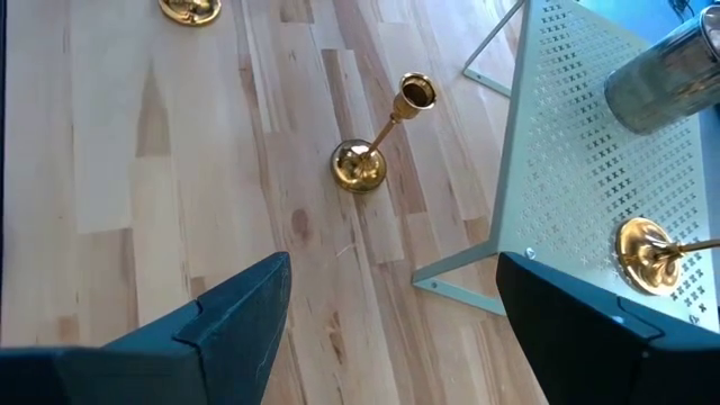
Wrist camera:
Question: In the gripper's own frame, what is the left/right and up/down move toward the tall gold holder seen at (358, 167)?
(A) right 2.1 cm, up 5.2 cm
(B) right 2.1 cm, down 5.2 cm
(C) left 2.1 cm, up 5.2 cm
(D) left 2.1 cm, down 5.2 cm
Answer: (D)

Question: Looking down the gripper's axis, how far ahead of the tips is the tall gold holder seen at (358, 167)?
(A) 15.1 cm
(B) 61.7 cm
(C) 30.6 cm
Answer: (C)

